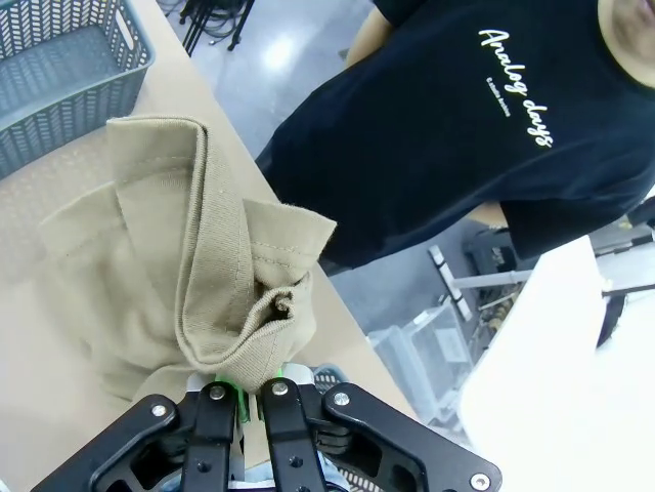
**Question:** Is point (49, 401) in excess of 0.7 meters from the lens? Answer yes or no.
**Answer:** No

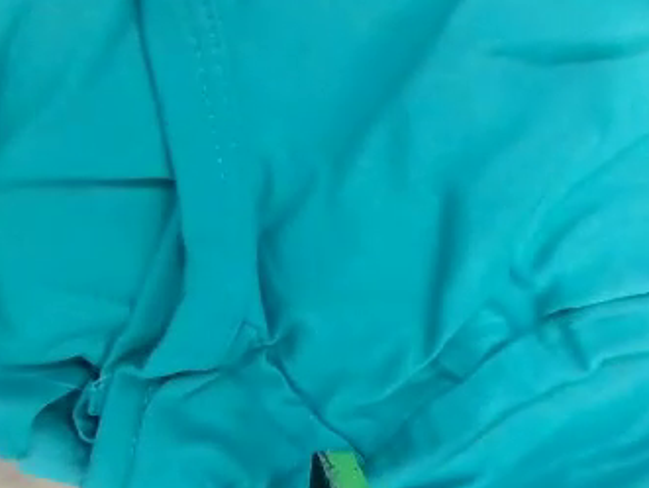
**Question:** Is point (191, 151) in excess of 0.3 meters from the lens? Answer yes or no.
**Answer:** No

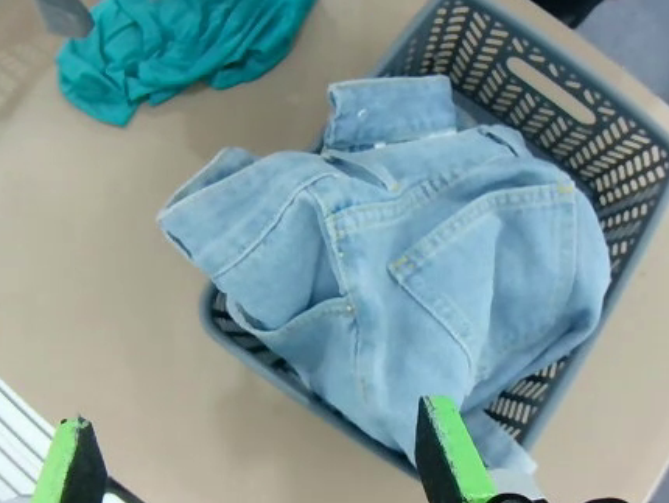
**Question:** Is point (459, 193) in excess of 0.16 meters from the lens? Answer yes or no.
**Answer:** Yes

